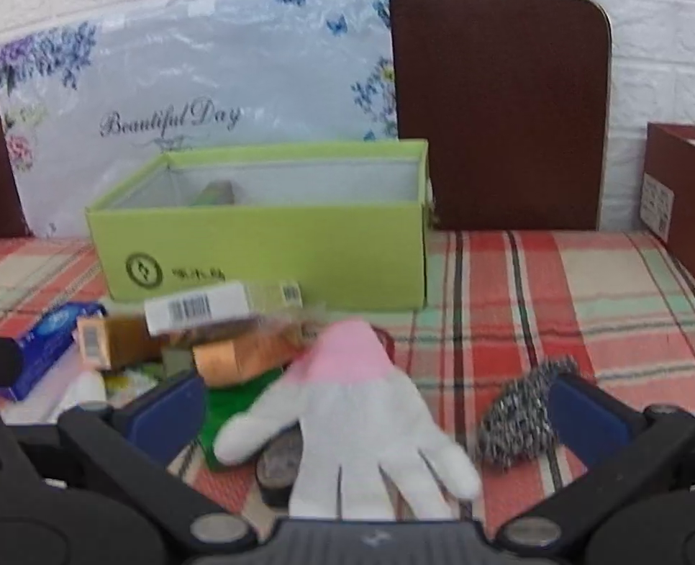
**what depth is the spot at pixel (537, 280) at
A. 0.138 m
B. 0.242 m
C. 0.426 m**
C

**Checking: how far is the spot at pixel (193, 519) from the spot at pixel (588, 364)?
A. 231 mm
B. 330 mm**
B

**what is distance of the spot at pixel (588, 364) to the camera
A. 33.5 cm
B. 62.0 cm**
A

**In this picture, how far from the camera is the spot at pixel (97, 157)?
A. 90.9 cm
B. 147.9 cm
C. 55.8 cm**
C

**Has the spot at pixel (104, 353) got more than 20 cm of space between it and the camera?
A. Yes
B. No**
A

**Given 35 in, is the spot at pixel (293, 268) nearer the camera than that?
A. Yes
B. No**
A

